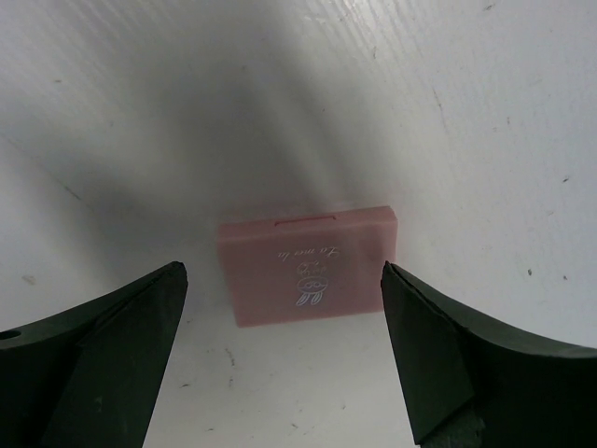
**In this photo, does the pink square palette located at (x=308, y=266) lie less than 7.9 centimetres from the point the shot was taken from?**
no

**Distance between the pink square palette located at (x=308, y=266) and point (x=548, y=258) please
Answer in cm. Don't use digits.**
twelve centimetres

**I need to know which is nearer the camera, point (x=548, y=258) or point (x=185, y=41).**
point (x=185, y=41)

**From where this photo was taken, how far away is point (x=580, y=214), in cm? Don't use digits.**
sixteen centimetres

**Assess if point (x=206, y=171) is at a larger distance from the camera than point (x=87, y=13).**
yes

